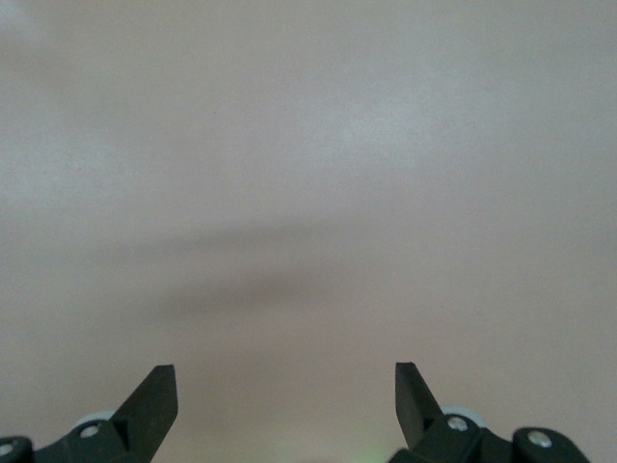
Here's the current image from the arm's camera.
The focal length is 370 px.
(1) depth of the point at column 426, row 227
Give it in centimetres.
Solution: The point at column 426, row 227 appears at a camera distance of 61.3 cm.
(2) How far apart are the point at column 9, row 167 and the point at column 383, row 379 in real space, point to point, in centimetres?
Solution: The straight-line distance between the point at column 9, row 167 and the point at column 383, row 379 is 73.7 cm.
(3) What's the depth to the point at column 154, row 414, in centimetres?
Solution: The z-distance from the camera to the point at column 154, row 414 is 12.9 cm.
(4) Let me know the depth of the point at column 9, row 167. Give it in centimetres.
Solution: The distance between the lens and the point at column 9, row 167 is 62.0 cm.
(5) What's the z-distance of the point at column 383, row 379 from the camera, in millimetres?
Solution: The depth of the point at column 383, row 379 is 662 mm.
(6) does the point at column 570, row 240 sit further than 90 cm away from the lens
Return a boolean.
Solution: False
